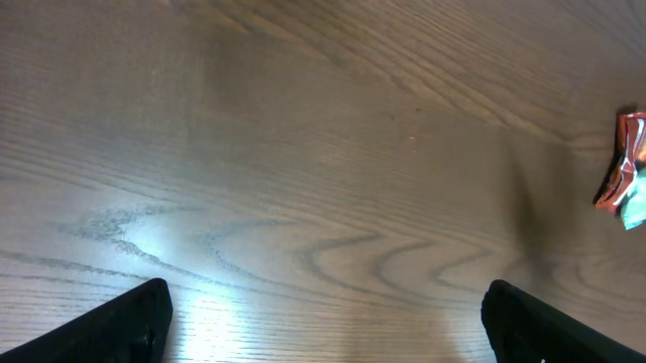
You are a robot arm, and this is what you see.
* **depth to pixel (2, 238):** 28.3 cm.
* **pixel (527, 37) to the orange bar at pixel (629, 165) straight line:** 28.4 cm.
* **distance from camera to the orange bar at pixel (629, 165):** 53.0 cm.
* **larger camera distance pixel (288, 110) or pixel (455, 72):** Pixel (455, 72).
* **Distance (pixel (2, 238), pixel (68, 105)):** 12.9 cm.
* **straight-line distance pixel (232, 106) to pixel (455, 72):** 28.7 cm.
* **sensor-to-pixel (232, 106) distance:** 33.5 cm.
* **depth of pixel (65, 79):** 28.3 cm.
